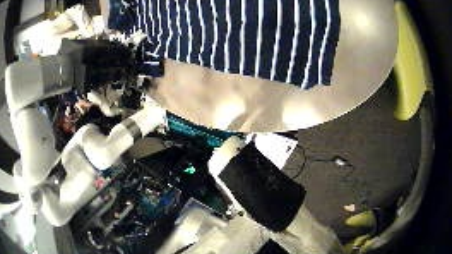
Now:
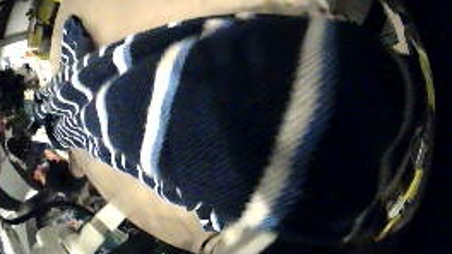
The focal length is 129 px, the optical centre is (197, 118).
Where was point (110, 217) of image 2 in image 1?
[145, 117]
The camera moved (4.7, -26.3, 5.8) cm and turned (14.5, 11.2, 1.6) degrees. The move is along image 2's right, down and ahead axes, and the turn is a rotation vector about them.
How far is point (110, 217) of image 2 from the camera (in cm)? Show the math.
Same point in image 1: (145, 117)
Lens distortion: too large to triangulate
Depth by eye ≈ 35.7 cm
